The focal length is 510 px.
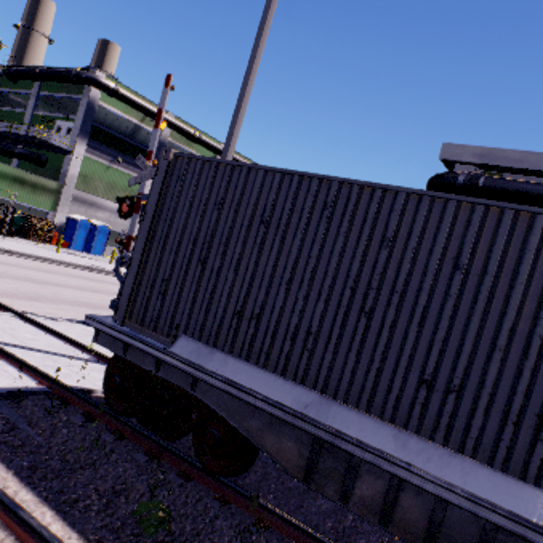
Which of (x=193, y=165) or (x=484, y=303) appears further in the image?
(x=193, y=165)

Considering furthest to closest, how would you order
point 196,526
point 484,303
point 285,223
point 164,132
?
point 164,132
point 285,223
point 196,526
point 484,303

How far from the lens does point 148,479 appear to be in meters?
6.30

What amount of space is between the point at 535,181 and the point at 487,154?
231 centimetres

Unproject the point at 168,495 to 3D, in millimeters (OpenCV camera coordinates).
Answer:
(-1197, 2668, 6022)

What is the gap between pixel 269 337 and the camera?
6.06 m

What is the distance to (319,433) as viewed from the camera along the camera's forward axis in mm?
5233

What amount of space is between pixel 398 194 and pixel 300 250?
131 centimetres

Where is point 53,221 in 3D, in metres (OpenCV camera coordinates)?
(-17.46, -3.88, 43.06)

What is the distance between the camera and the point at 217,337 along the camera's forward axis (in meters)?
6.55

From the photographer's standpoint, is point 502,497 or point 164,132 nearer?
point 502,497

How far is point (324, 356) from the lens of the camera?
5.59 metres

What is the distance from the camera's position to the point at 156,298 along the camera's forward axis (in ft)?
24.1

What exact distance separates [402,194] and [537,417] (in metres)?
2.54

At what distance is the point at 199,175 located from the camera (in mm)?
7237

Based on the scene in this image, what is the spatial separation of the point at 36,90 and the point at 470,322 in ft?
175

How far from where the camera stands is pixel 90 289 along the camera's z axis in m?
24.3

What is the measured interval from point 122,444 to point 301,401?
304cm

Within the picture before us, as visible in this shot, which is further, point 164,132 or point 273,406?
point 164,132

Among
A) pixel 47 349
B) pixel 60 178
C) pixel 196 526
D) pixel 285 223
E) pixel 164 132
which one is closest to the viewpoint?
pixel 196 526

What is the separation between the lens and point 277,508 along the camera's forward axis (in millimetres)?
5843

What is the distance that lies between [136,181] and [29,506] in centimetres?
1163

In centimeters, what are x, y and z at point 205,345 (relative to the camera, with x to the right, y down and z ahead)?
(-82, 95, 656)
